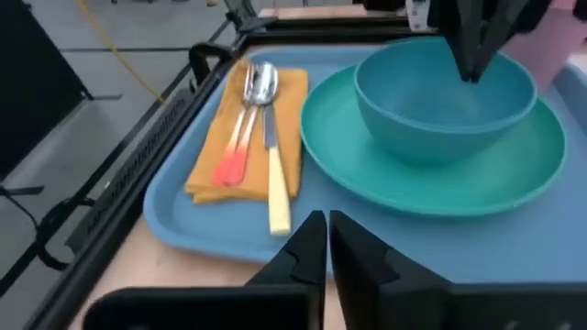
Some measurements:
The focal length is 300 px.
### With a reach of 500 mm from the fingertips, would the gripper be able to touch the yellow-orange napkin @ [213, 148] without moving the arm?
yes

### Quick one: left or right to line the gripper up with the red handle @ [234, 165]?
left

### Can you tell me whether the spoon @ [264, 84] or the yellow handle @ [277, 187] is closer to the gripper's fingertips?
yellow handle

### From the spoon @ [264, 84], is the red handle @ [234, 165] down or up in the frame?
down

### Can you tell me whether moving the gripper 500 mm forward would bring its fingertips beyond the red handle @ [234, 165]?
yes

